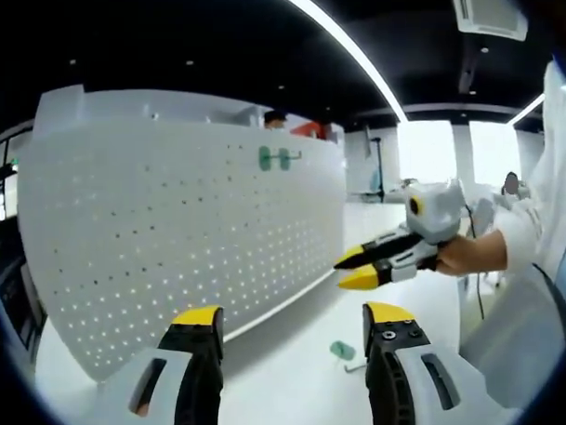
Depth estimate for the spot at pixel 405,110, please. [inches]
148.4 in
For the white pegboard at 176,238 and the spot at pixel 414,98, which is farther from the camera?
the spot at pixel 414,98
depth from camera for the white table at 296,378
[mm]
212 mm
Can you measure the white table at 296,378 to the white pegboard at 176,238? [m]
0.265 m
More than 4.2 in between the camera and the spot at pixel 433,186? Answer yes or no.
yes
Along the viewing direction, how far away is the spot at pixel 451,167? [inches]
136.5 in
